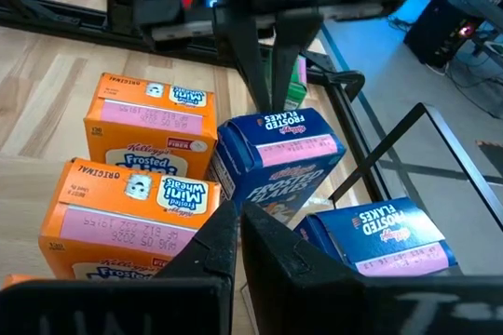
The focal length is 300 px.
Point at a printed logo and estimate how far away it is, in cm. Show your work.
Location: (186, 97)
Endpoints: (169, 93), (206, 100)
Size in the image = √((206 - 169)² + (100 - 93)²) = 38 px
Real size ≈ 2.2 cm
Distance from the camera = focal length · real size / size in the image = 300 · 2.2 / 38 = 17.4 cm
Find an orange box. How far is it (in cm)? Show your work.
Location: (149, 120)
Endpoints: (87, 114), (216, 138)
Size in the image = √((216 - 87)² + (138 - 114)²) = 131 px
Real size ≈ 7.0 cm
Distance from the camera = focal length · real size / size in the image = 300 · 7.0 / 131 = 16.0 cm
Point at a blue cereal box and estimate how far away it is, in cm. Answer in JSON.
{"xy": [279, 152], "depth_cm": 17.4}
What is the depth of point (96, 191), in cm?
12.6
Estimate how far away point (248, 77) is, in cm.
21.6
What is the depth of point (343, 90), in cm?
53.1
